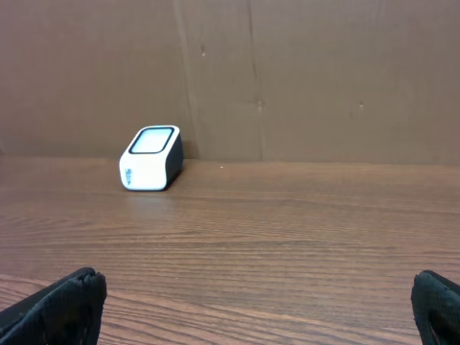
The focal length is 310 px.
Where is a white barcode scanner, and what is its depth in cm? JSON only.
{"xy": [150, 159], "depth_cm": 54.9}
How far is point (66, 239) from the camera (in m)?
0.452
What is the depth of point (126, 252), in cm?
41.3
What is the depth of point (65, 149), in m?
0.806
